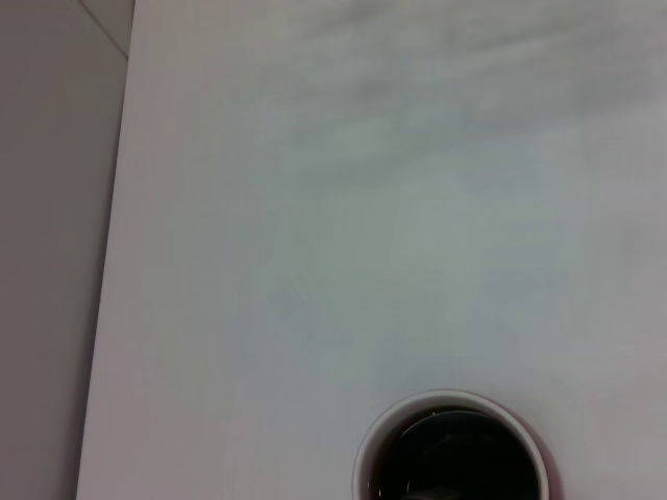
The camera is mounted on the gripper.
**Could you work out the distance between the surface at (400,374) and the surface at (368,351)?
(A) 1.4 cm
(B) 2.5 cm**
B

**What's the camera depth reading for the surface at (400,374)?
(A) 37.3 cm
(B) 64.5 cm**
A

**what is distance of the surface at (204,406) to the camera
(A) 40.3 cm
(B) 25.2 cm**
A

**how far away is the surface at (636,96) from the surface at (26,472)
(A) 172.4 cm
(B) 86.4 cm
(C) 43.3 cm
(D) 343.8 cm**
C

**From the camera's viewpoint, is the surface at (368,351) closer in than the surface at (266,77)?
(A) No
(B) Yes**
B

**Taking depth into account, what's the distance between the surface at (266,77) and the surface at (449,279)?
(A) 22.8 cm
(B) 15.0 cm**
A

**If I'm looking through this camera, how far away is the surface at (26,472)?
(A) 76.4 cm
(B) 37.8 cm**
B

